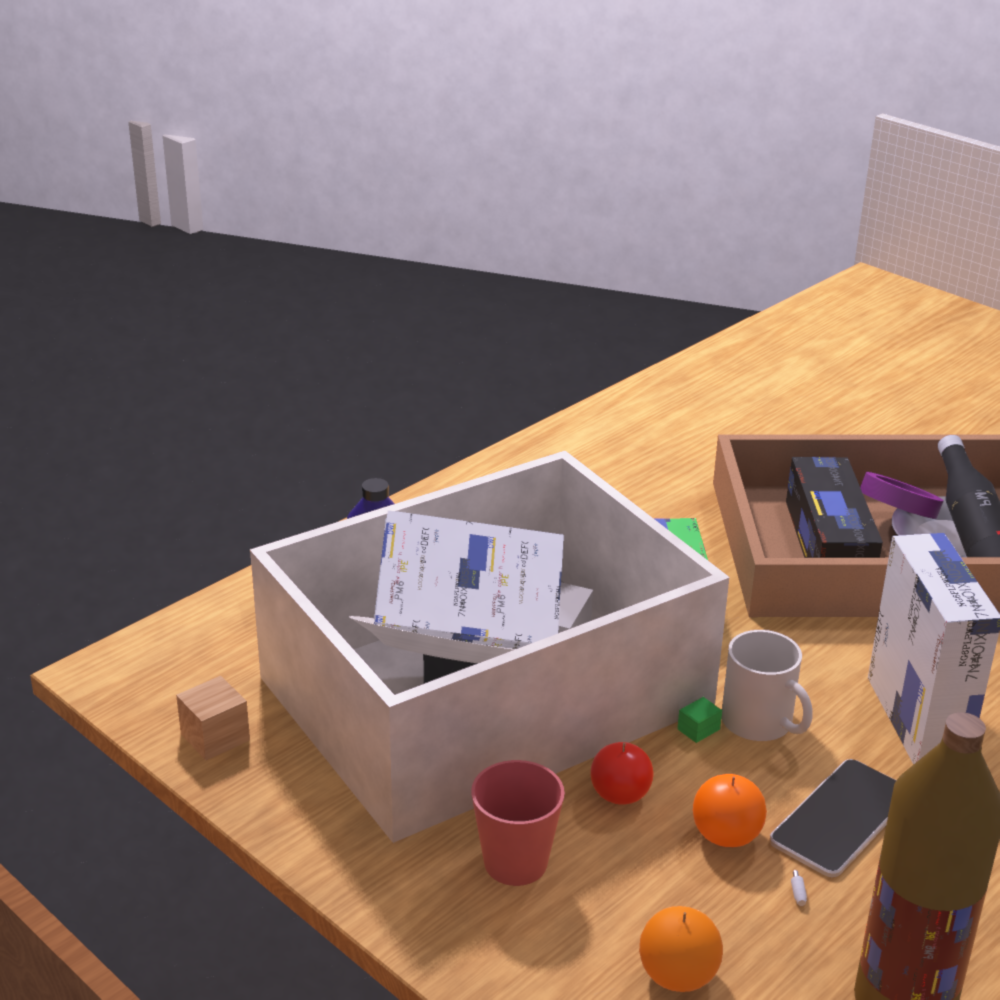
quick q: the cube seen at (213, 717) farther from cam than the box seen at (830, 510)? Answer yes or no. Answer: No.
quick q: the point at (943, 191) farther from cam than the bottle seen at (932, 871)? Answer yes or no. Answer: Yes.
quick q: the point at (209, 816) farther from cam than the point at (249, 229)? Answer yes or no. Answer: No.
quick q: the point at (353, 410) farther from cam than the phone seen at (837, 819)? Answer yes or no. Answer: Yes.
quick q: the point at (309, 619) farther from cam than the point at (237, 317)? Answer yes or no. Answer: No.
